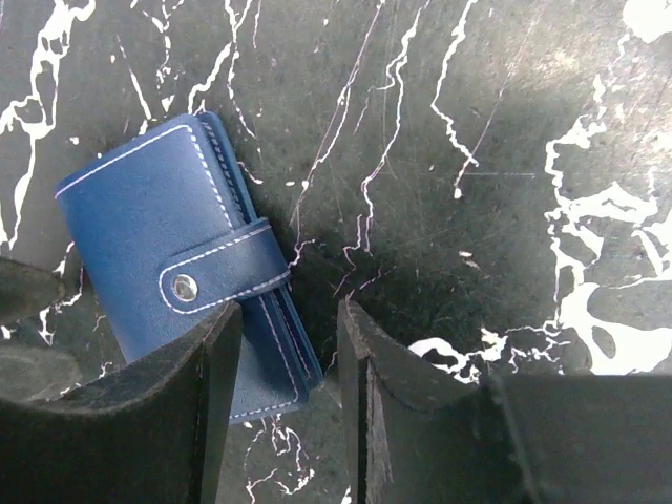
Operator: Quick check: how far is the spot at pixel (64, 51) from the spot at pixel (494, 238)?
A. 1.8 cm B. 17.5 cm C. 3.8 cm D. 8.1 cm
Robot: B.
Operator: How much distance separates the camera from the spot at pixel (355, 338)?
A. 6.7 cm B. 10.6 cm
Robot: B.
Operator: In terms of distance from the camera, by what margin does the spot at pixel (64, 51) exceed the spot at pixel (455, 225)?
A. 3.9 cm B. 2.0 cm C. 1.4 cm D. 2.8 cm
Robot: A.
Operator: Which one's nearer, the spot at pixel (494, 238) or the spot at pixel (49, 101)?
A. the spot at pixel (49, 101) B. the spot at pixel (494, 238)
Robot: B.
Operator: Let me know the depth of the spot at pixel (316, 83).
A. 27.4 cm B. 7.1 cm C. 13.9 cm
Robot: C.
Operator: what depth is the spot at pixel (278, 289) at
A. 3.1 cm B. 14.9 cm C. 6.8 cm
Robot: B.
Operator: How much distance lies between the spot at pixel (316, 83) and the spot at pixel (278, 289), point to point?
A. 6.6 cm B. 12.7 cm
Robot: A.
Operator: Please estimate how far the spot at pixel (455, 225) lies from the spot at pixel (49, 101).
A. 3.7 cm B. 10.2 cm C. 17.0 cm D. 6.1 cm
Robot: C.
